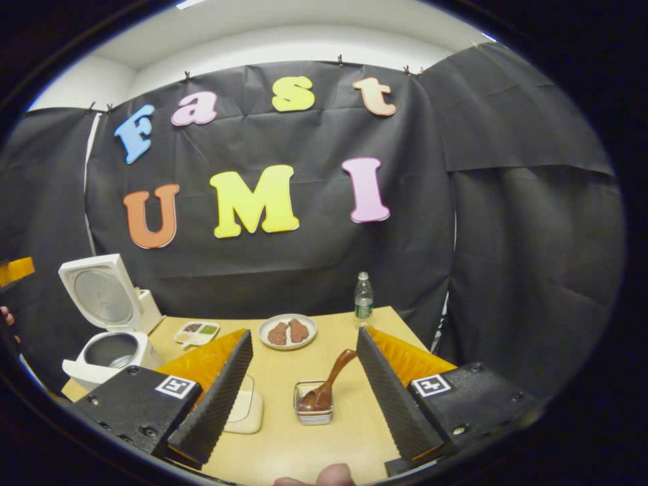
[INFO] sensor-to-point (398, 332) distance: 0.636 metres
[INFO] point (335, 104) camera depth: 0.862 metres
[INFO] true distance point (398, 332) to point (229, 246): 0.755 metres
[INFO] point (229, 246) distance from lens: 0.850 metres
